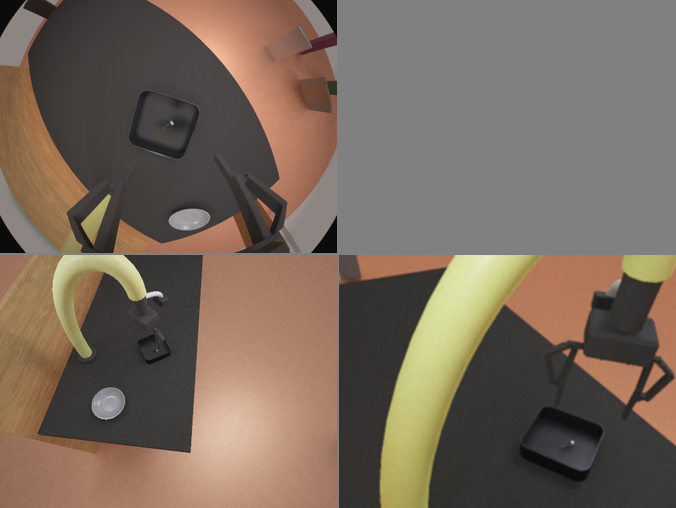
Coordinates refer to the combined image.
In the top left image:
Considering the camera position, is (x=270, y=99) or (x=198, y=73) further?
(x=270, y=99)

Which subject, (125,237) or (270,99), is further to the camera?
(270,99)

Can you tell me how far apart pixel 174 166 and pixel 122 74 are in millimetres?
258

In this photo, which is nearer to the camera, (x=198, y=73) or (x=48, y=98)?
(x=198, y=73)

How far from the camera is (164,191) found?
0.982 ft

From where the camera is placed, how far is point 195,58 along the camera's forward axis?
23.2cm

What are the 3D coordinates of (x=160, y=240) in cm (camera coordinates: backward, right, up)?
(-36.3, -3.8, -52.3)

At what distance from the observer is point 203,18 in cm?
90.6

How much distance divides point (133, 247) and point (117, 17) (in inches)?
36.09

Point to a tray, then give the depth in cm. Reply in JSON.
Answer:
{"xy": [158, 117], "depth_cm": 26.0}

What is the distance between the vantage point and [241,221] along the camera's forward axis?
3.254 ft

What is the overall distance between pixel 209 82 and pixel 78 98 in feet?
1.157

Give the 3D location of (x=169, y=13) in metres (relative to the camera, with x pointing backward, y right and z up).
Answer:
(-0.920, 0.013, 1.297)

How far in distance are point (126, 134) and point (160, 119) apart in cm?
9.3

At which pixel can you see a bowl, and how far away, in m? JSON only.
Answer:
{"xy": [189, 219], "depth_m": 0.313}

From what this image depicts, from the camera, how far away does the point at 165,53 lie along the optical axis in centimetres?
23.5

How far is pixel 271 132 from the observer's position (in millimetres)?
1082

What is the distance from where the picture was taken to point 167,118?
0.259 meters

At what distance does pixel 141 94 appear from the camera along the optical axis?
0.768 feet

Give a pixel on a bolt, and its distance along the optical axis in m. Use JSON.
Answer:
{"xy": [168, 124], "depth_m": 0.253}
